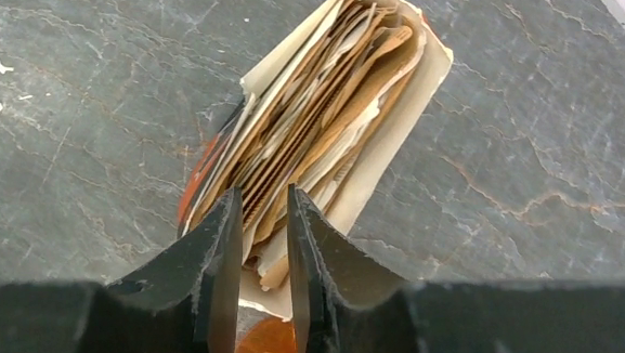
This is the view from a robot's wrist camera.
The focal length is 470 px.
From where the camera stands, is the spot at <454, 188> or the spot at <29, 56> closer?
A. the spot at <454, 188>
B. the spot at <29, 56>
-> B
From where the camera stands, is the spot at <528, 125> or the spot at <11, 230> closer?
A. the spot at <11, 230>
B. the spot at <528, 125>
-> A
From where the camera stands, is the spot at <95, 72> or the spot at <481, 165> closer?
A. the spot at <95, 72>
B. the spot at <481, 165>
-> A
